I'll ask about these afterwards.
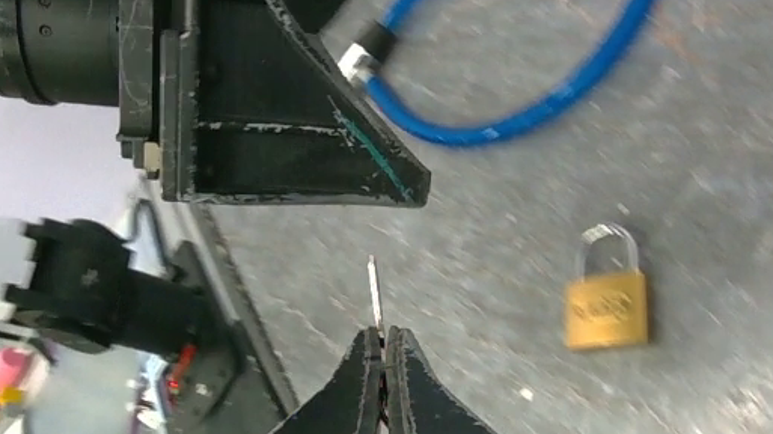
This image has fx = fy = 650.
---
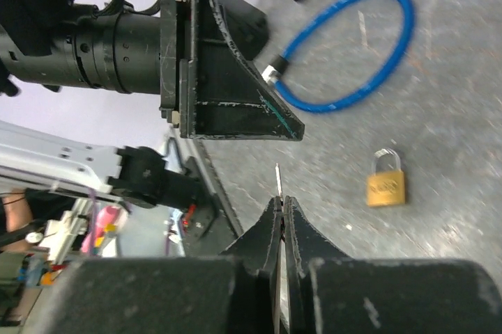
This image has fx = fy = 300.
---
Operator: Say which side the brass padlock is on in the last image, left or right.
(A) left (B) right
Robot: (B) right
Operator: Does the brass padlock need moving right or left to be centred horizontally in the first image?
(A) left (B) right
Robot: (A) left
